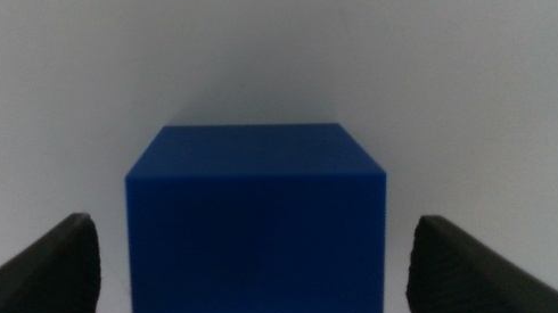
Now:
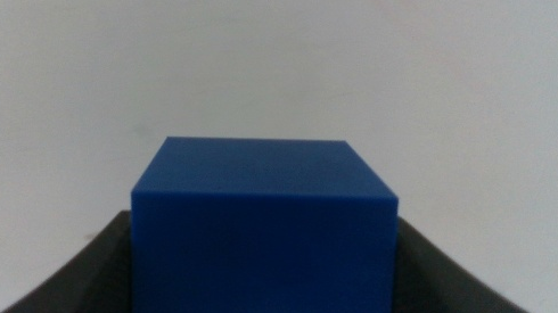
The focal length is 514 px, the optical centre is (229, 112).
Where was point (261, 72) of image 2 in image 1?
out of view
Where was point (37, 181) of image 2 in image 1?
out of view
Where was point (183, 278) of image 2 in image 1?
moved
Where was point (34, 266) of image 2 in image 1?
out of view
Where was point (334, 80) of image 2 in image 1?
out of view
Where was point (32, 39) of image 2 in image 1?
out of view
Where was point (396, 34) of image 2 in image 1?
out of view
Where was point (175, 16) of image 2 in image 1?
out of view
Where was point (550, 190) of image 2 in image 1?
out of view
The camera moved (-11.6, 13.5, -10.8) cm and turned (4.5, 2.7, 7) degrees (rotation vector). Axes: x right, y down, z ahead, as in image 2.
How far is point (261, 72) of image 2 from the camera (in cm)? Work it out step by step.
Same point in image 1: out of view, so can't triangulate
Estimated depth ≈ 27.4 cm
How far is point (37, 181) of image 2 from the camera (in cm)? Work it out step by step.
Same point in image 1: out of view, so can't triangulate
Estimated depth ≈ 27.6 cm
